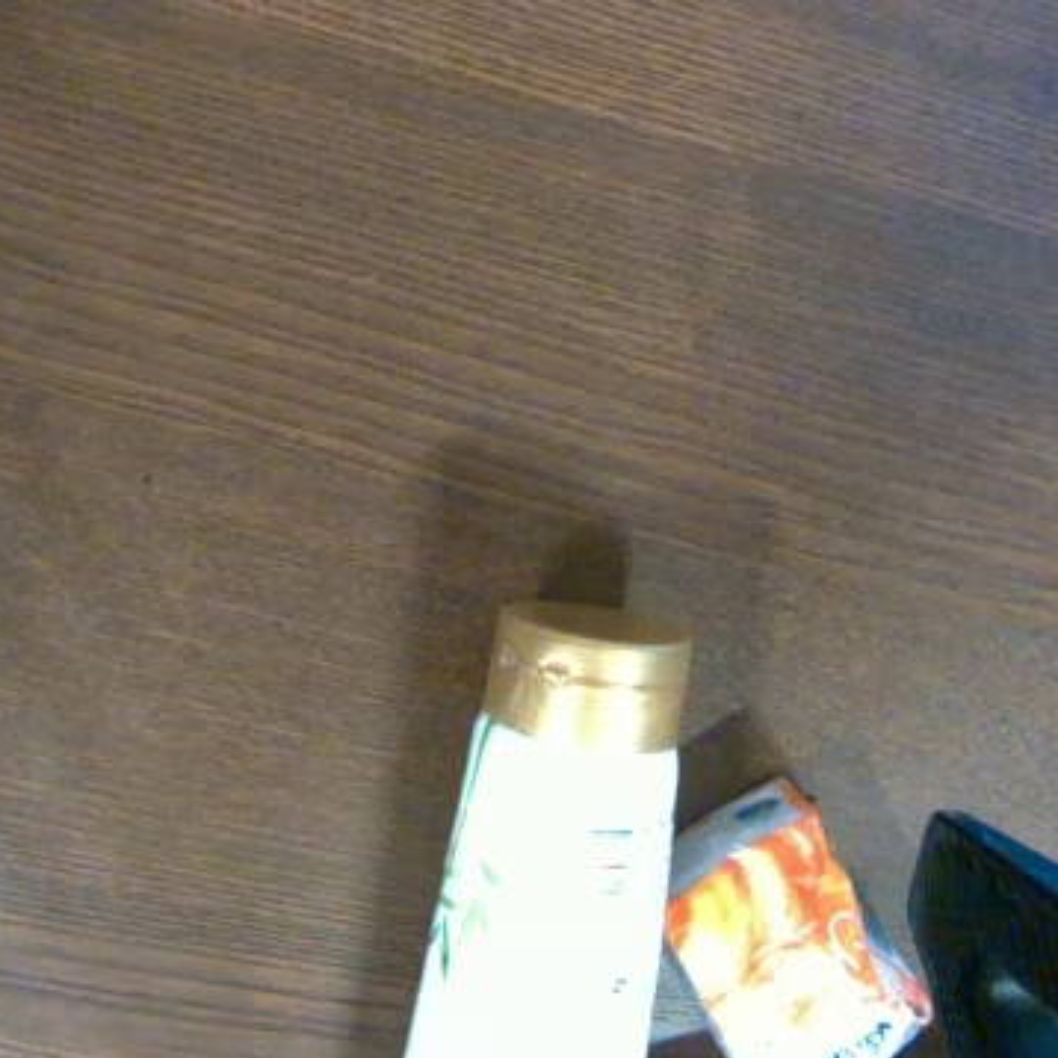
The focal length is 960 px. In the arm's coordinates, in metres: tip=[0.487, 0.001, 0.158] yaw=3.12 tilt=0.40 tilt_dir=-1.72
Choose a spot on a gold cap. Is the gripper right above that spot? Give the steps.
Gold cap: pixel (592, 663)
Going straight down, the gripper lands at: (408, 620)
Offset right in the image: about 0.040 m
Offset up in the image: about -0.003 m
Image right, in the arm's axes = (cos(yaw), sin(yaw)) = (cos(3.12), sin(3.12)) = (-1.000, 0.022)
Image up, in the arm's axes = (-sin(yaw), cos(yaw)) = (-0.022, -1.000)
Move = offset right * image right + offset up * image up = 0.040 * (-1.000, 0.022) + (-0.003) * (-0.022, -1.000) = (-0.040, 0.004) m
Target = tip + move = (0.487, 0.001) + (-0.040, 0.004) = (0.447, 0.005) m
Distance to move = sqrt((-0.040)^2 + 0.004^2) = 0.040 m
Lined up (within 0.02 m)? 0.040 >= 0.02, so no
